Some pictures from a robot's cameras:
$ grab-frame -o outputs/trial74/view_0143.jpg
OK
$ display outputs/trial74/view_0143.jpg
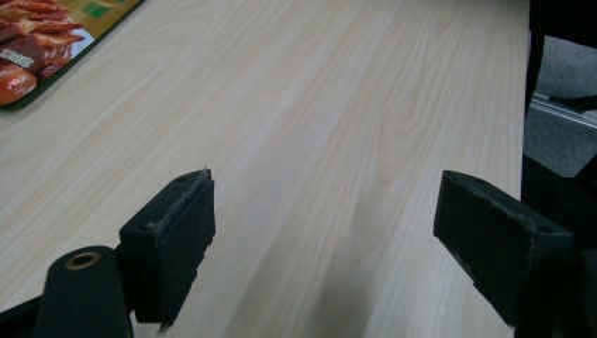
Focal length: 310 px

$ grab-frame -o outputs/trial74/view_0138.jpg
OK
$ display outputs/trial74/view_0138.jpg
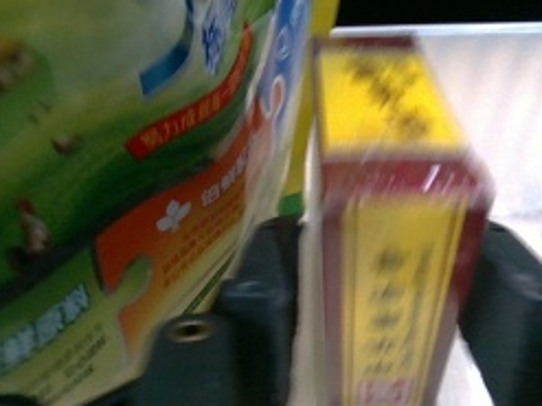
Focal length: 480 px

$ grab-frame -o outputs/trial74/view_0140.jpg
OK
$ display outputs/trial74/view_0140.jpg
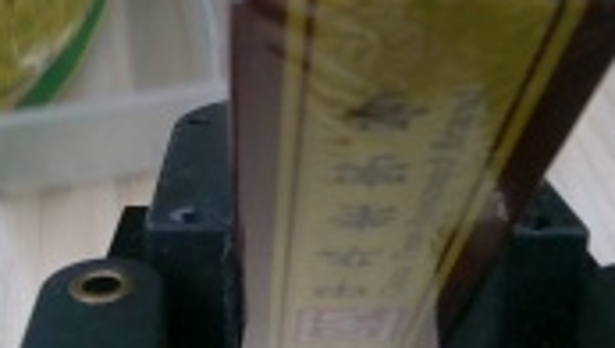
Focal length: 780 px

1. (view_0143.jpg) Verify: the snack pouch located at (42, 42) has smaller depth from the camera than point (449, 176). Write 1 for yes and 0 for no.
0
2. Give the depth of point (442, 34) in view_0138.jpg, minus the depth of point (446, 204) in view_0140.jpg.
3.7 inches
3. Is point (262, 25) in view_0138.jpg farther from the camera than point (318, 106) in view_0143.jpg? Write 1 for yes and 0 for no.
0
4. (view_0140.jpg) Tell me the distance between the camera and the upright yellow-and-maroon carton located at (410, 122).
~2.1 inches
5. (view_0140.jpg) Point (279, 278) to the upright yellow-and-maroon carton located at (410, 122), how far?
~1.0 inches
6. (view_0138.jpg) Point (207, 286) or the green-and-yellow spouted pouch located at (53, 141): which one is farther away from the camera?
point (207, 286)
